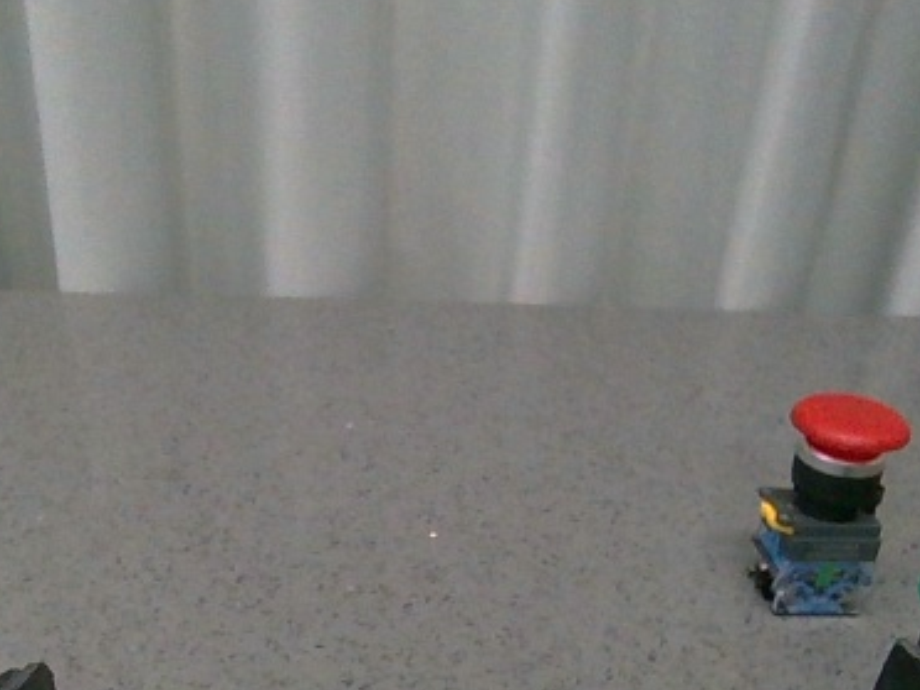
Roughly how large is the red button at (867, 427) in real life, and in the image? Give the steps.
Physical size ≈ 3.6 cm
Edges: (797, 427), (908, 427)
Size in pixels = 908 - 797 = 111 px
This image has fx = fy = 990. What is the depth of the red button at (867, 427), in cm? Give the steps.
Depth = focal length · physical size / size in pixels = 990 · 3.6 / 111 = 32.1 cm
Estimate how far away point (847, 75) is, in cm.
59.9
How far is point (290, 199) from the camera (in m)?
0.639
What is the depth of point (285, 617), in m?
0.360
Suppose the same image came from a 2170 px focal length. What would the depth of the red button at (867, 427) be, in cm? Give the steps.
Depth = focal length · physical size / size in pixels = 2170 · 3.6 / 111 = 70.4 cm
